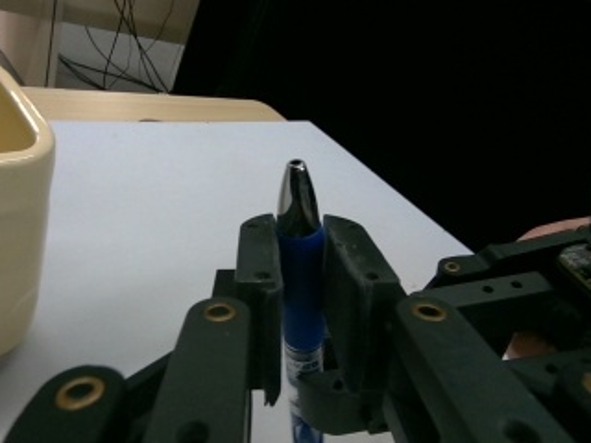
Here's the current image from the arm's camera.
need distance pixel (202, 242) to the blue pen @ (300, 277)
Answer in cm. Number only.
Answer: 21.1
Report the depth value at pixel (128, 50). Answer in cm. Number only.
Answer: 185.6
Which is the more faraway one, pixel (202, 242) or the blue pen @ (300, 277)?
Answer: pixel (202, 242)
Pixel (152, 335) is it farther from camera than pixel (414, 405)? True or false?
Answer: true
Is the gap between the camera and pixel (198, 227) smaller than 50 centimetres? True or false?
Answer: true
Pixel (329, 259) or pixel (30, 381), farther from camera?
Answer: pixel (30, 381)
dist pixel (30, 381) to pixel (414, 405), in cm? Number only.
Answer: 17.7
